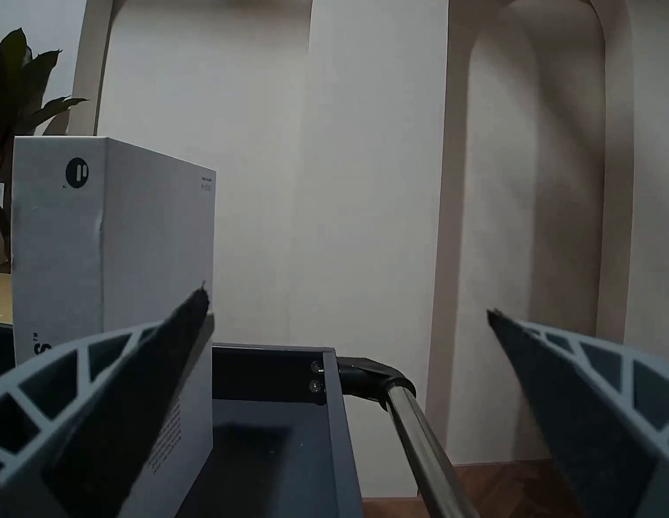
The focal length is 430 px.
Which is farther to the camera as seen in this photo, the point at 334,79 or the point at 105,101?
the point at 105,101

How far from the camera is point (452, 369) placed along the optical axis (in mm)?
1767

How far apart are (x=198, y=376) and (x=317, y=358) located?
5.76 inches

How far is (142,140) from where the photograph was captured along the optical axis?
5.224 feet

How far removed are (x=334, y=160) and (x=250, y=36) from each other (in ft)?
2.091

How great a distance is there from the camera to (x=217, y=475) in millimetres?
329

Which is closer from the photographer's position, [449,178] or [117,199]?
[117,199]

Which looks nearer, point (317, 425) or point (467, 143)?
point (317, 425)

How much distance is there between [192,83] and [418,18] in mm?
901

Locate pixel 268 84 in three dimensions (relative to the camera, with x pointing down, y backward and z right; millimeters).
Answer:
(-673, -1597, -266)

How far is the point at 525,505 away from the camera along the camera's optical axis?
1.511 m

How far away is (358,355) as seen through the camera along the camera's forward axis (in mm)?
1544

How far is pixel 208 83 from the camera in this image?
1.583 m

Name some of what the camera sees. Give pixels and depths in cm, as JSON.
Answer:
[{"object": "steel handle", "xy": [437, 484], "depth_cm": 25.7}]

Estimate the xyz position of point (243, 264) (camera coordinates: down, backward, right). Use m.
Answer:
(0.026, -1.666, -0.355)

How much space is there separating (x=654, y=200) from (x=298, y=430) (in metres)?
1.813

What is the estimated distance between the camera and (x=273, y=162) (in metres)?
1.632

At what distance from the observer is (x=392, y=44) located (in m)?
1.433
